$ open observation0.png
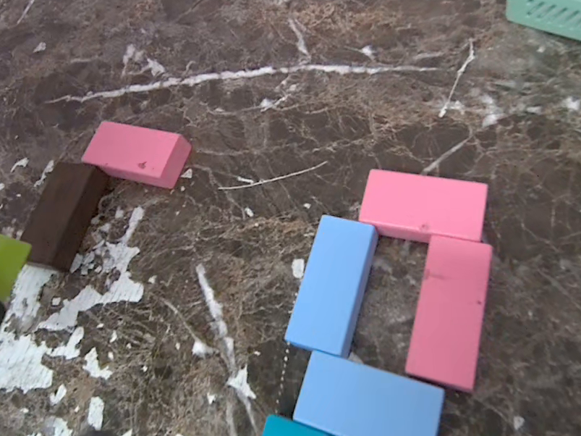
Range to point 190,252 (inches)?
11.2 inches

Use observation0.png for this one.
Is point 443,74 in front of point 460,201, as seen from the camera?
No

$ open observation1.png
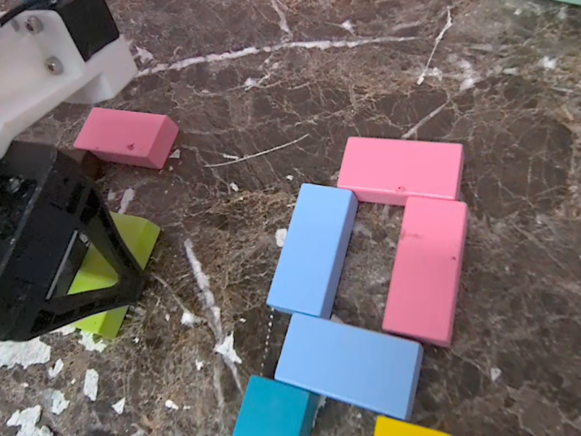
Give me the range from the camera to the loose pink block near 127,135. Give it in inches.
12.4 inches

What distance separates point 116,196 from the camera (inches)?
12.6 inches

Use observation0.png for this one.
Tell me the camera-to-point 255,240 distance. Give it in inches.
10.8 inches

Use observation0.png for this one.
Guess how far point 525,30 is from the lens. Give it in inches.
10.6 inches

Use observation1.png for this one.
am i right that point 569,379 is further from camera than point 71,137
No

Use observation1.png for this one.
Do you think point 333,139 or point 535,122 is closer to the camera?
Point 535,122

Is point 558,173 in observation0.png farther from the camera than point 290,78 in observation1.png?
No

